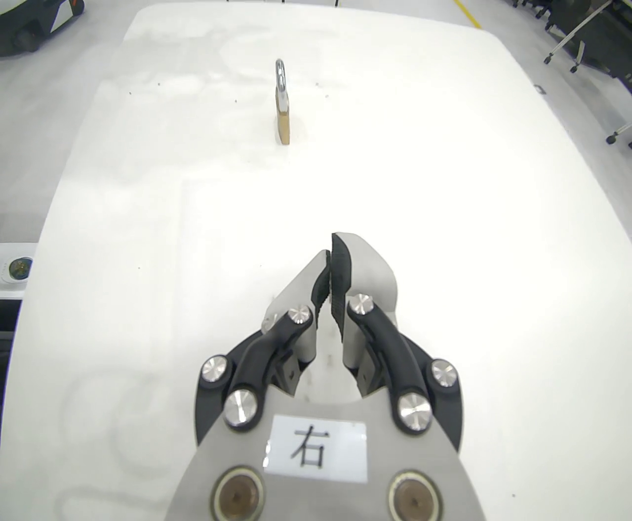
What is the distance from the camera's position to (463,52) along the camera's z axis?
1.133 ft

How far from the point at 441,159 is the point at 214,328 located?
0.266 meters

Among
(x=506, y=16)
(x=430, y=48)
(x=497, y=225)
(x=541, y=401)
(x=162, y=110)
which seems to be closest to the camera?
(x=541, y=401)

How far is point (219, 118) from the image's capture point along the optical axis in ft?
0.799

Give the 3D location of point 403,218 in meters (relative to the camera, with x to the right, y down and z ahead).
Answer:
(0.077, -0.030, 0.212)

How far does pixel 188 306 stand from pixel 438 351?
0.183 meters

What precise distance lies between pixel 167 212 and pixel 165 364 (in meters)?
0.120

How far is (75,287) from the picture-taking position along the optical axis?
16.6 cm

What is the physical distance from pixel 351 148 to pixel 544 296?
0.724 feet

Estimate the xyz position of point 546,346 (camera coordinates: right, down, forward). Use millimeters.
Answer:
(182, 76, 178)

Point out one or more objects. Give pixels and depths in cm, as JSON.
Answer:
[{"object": "padlock", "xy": [283, 115], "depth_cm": 21.2}]

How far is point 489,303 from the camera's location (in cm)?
18.7

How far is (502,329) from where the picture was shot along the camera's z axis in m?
0.180

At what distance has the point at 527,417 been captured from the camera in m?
0.157

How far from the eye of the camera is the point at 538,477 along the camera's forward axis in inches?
5.56

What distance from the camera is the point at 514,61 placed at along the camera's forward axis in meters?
0.355

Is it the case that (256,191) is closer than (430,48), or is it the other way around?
(256,191)
